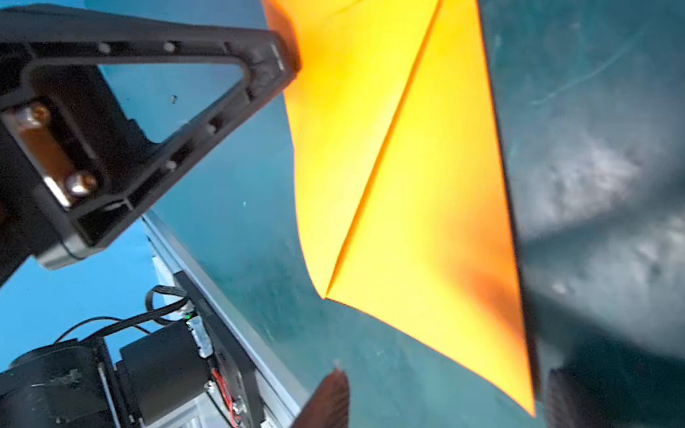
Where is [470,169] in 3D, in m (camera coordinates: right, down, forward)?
(0.029, -0.009, 0.094)

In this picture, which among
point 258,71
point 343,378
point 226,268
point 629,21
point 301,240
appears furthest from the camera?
point 226,268

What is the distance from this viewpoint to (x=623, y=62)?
58 mm

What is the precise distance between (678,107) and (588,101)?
1.4cm

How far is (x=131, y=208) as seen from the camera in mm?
150

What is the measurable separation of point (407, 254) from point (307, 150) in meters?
0.056

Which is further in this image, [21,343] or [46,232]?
[21,343]

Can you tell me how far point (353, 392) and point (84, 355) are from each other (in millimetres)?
280

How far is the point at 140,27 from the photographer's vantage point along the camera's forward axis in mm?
132

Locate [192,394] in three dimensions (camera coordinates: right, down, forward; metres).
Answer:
(-0.114, 0.133, 0.418)

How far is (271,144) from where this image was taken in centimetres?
19.6

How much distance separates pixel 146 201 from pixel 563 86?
0.127 m

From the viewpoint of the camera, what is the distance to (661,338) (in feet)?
0.223

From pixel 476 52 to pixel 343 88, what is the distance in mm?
53

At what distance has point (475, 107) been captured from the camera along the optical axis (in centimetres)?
8.6

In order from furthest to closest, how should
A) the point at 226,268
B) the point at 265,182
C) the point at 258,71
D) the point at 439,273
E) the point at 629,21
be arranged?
the point at 226,268 → the point at 265,182 → the point at 258,71 → the point at 439,273 → the point at 629,21

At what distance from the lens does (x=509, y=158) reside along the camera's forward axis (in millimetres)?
84

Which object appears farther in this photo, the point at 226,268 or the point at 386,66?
the point at 226,268

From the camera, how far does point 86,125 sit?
0.142 m

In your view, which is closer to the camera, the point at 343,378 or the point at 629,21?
the point at 629,21

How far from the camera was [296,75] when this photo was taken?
5.76 inches

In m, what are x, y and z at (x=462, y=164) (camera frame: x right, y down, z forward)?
(0.027, -0.011, 0.096)

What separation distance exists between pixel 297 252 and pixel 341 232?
0.178 feet
